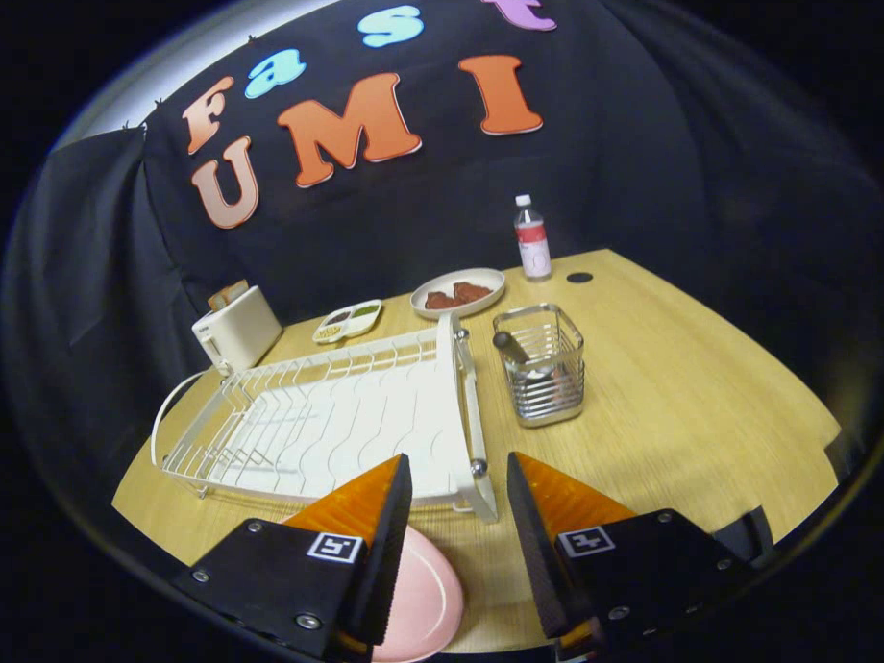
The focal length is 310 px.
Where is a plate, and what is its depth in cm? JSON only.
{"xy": [478, 276], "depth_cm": 67.2}
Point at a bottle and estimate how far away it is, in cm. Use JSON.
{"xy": [530, 223], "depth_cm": 55.2}
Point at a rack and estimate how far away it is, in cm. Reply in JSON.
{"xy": [308, 417], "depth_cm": 37.7}
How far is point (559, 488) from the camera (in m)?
0.10
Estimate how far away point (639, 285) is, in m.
0.49
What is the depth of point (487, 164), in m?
0.64
